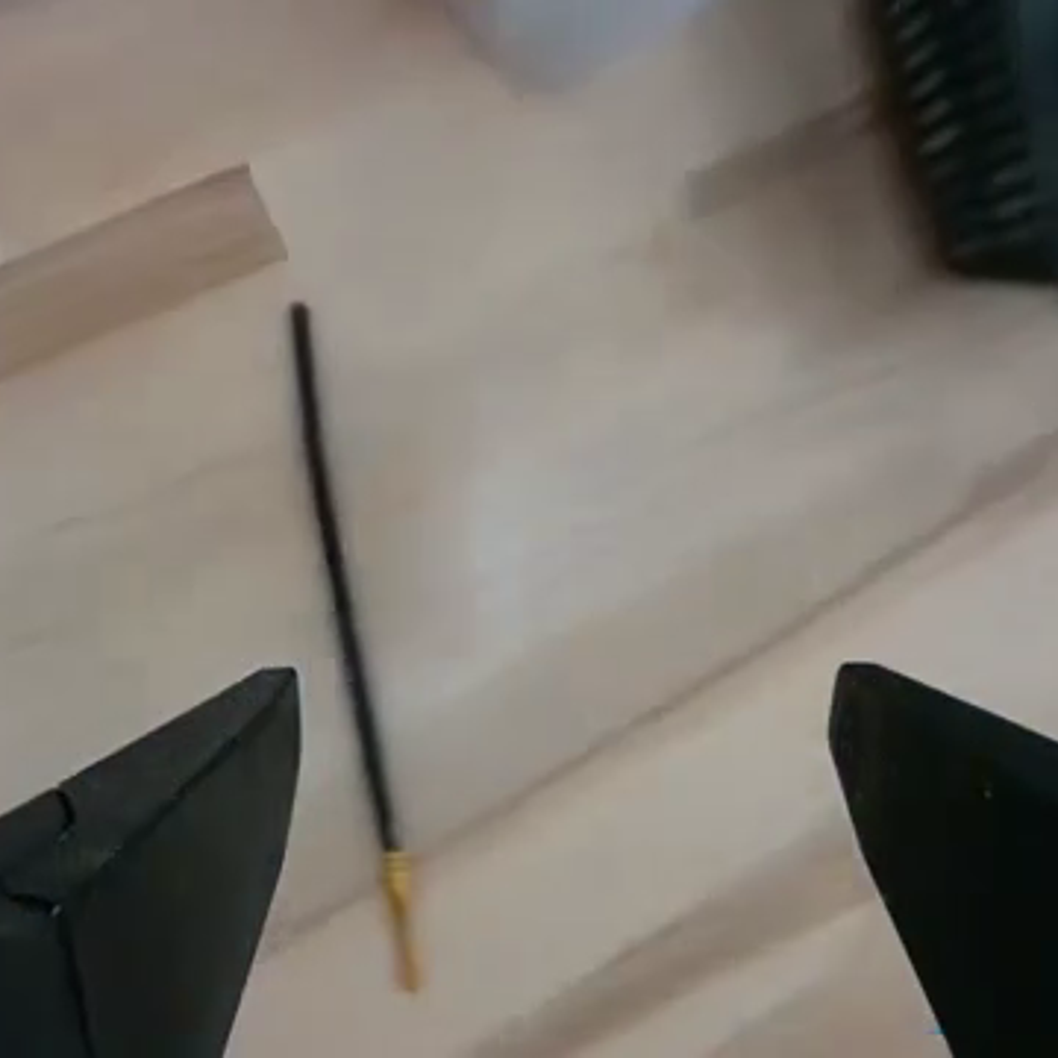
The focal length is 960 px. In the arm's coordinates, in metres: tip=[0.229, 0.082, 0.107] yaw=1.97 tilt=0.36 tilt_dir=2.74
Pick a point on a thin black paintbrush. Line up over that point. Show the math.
Thin black paintbrush: at (395, 868)
Going straight down, the gripper lands at: (398, 575)
Gap right in the image ≈ -0.002 m
Gap up in the image ≈ -0.070 m
Image right, in the arm's axes = (cos(yaw), sin(yaw)) = (cos(1.97), sin(1.97)) = (-0.389, 0.921)
Image up, in the arm's axes = (-sin(yaw), cos(yaw)) = (-0.921, -0.389)
Move = gap right × image right + gap up × image up = -0.002 × (-0.389, 0.921) + (-0.070) × (-0.921, -0.389) = (0.065, 0.025) m
Target = tip + move = (0.229, 0.082) + (0.065, 0.025) = (0.294, 0.107) m
Distance to move = √(0.065² + 0.025²) = 0.070 m
Lined up before the move (within 0.02 m)? 0.070 ≥ 0.02, so no
